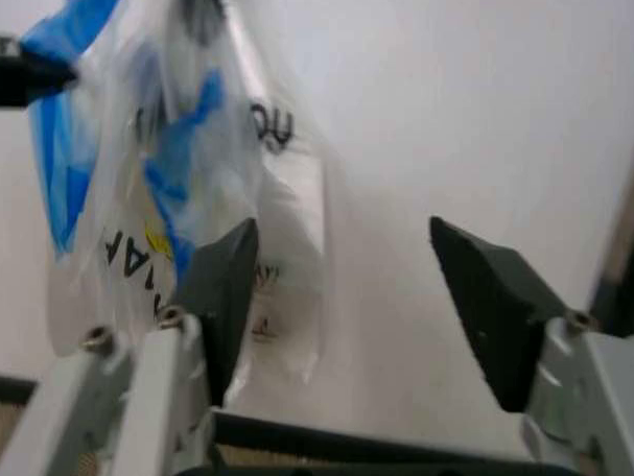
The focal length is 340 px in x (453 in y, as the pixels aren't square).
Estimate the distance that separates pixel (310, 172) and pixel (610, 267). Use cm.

38.9

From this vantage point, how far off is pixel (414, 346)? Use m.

0.498

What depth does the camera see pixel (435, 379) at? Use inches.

20.1

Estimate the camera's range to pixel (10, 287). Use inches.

22.5

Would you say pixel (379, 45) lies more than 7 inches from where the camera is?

Yes

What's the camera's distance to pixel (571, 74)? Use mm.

369

